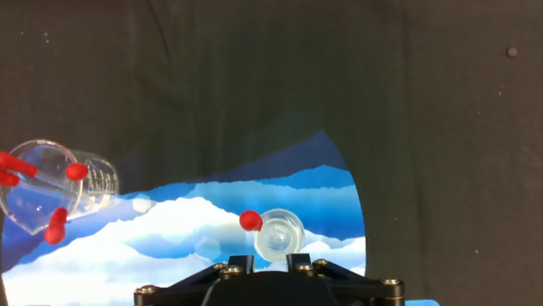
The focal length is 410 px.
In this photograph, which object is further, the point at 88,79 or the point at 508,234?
the point at 88,79

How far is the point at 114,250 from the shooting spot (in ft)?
1.350

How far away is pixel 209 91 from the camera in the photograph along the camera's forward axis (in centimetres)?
42.1

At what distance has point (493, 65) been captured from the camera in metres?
0.408

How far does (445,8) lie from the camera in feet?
1.362

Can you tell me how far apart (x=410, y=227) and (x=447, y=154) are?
81 mm

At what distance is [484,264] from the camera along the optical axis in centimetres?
39.3

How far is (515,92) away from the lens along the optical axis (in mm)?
405

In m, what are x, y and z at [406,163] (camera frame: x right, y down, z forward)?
(0.134, 0.010, 0.405)

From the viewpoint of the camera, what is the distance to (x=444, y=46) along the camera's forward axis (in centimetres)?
41.2

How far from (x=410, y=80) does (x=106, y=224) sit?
1.116 feet

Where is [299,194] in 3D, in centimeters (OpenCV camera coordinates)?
(2.8, 4.1, 40.8)

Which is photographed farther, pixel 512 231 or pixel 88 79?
pixel 88 79

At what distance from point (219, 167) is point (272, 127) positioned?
0.068m

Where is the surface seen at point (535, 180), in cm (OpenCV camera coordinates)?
(25.7, 2.7, 39.7)

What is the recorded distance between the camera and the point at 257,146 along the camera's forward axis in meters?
0.414

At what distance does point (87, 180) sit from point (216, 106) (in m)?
0.142

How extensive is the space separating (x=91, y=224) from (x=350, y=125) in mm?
280

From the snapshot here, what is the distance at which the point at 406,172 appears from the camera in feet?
1.327

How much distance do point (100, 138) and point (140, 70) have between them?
82 mm
